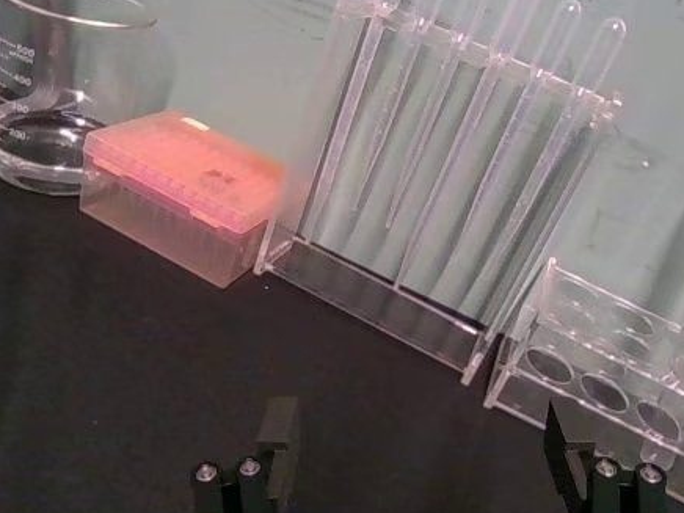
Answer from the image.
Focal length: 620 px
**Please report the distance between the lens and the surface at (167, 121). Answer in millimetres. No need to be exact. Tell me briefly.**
Depth: 427 millimeters.

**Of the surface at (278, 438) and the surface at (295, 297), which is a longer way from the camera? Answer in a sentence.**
That's the surface at (295, 297).

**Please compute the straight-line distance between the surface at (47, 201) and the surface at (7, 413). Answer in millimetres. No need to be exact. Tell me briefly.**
About 172 millimeters, straight-line.

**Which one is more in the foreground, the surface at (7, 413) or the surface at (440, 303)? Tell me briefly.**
The surface at (7, 413), by the look of it.

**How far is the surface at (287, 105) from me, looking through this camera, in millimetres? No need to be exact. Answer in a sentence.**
The surface at (287, 105) sits about 429 millimeters away.

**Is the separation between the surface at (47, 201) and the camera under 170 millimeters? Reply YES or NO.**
NO

